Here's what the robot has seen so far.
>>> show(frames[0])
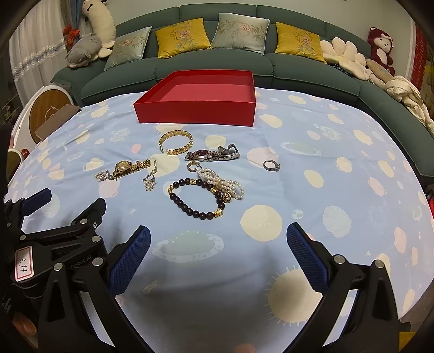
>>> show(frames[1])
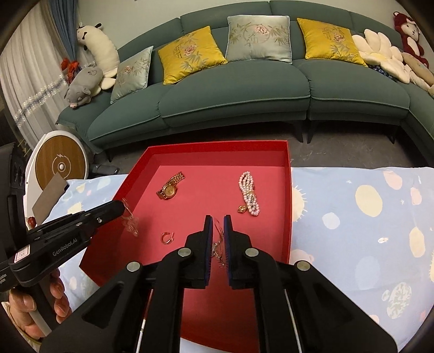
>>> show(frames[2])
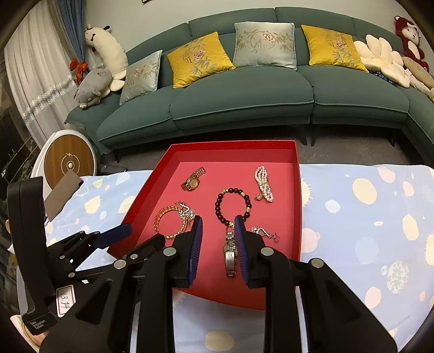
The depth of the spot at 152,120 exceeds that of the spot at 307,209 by 62.4 cm.
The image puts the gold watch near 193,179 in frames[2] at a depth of 29.4 cm.
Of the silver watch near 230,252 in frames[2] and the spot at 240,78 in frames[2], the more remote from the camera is the spot at 240,78 in frames[2].
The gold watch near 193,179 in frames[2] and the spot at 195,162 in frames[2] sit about 6.0 cm from each other.
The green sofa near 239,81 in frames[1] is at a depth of 63.5 cm.
